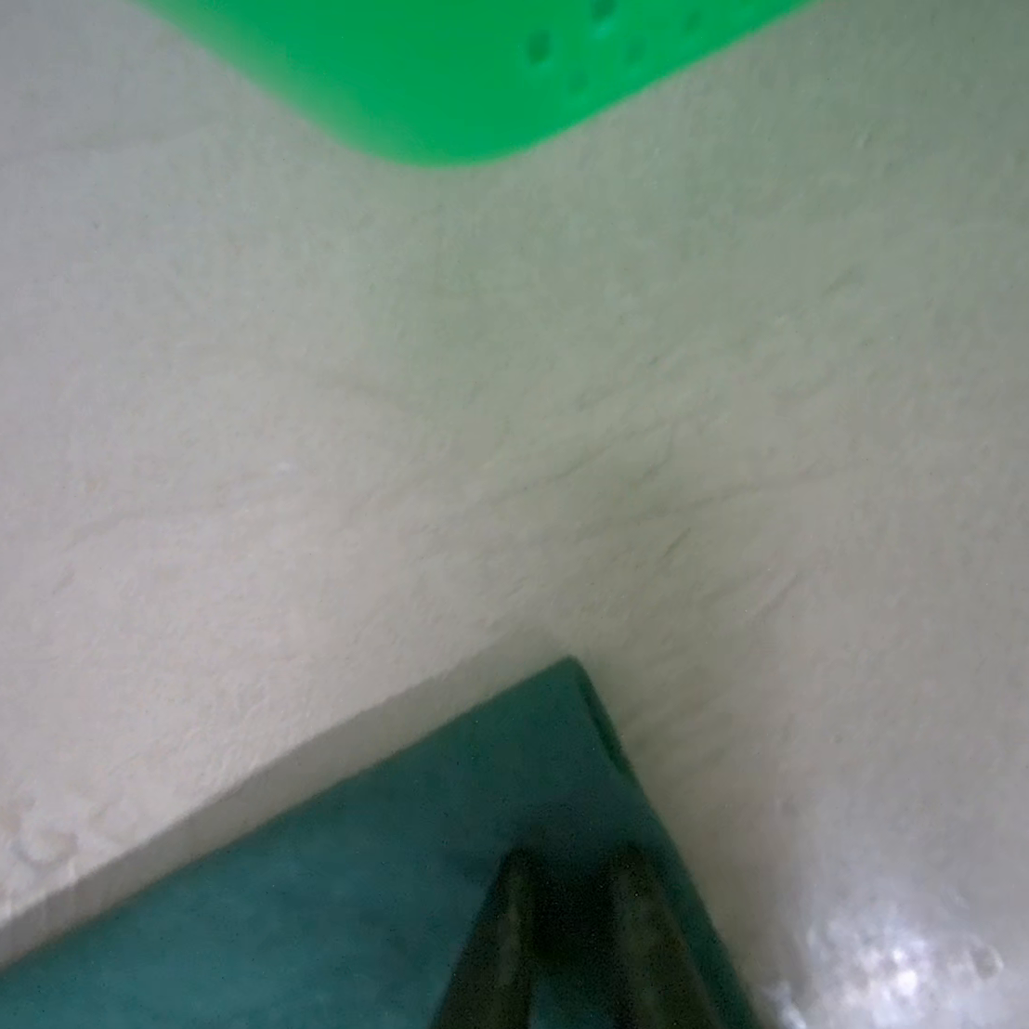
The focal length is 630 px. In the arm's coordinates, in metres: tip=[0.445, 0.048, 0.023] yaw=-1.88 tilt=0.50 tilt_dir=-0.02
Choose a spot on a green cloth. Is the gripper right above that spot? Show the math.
Green cloth: at (252, 988)
Where the gripper would land: (567, 908)
Gap right in the picture ≈ -0.054 m
Gap up in the picture ≈ -0.016 m
Picture right, in the arm's axes = (cos(yaw), sin(yaw)) = (cos(-1.88), sin(-1.88)) = (-0.304, -0.953)
Picture up, in the arm's axes = (-sin(yaw), cos(yaw)) = (0.953, -0.304)
Move = gap right · picture right + gap up · picture up = -0.054 · (-0.304, -0.953) + (-0.016) · (0.953, -0.304) = (0.001, 0.056) m
Goal = tip + move = (0.445, 0.048) + (0.001, 0.056) = (0.446, 0.104) m
Length of the move = √(0.001² + 0.056²) = 0.056 m
Lined up (within 0.02 m)? 0.056 ≥ 0.02, so no
